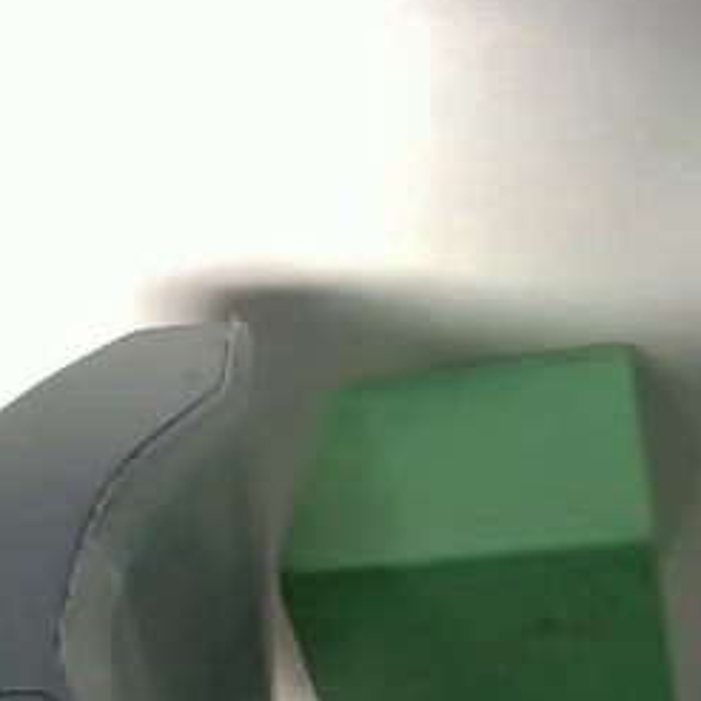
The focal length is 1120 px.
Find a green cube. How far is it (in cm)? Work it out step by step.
Location: (488, 562)
Edge pixels: (287, 607), (659, 569)
Apparent span = √((659 − 287)² + (607 − 569)²) = 374 px
True span ≈ 3.9 cm
Depth = focal length × true span / apparent span = 1120 × 3.9 / 374 = 11.7 cm
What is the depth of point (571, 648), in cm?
11.7
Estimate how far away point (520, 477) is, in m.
0.123
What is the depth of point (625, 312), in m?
0.139
